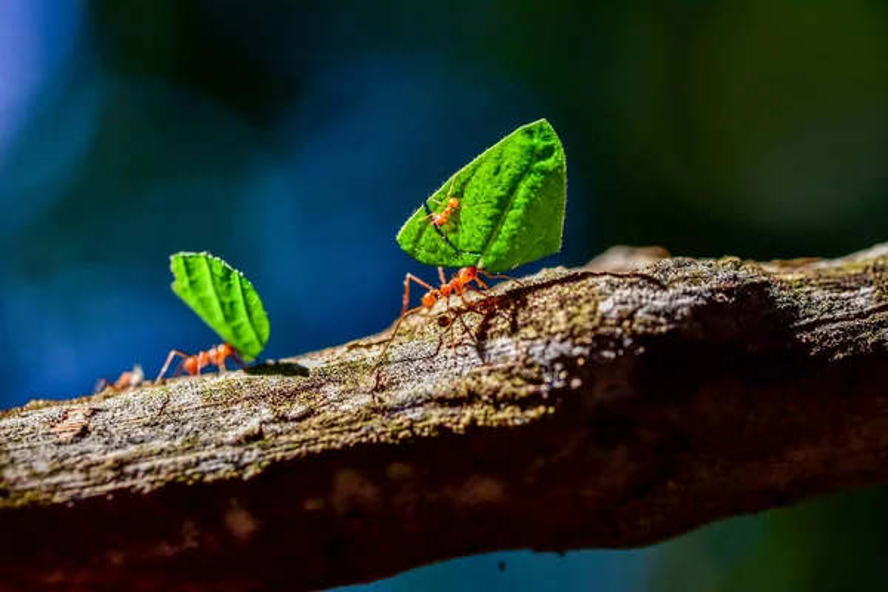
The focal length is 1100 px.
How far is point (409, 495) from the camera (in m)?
0.074
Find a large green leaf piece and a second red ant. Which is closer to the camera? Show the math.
Large green leaf piece: pixel (498, 206), depth ≈ 8.5 cm
Second red ant: pixel (202, 360), depth ≈ 12.2 cm
Comparison: 8.5 < 12.2
Closer: large green leaf piece
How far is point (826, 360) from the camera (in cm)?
7.7
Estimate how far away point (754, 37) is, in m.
0.160
